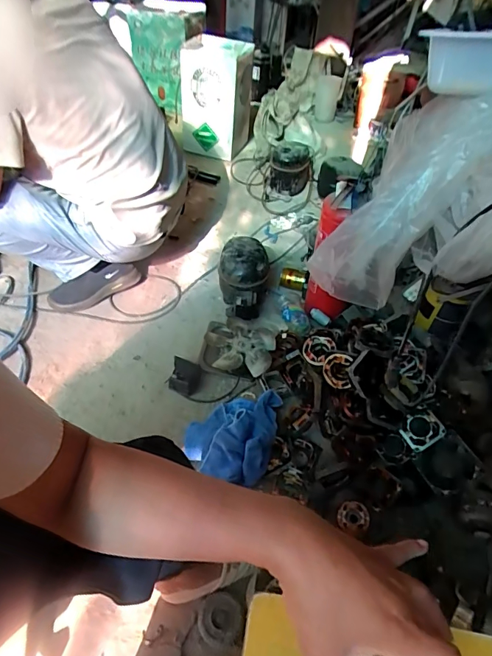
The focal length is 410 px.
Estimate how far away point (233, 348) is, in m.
1.060
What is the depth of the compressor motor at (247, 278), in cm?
120.2
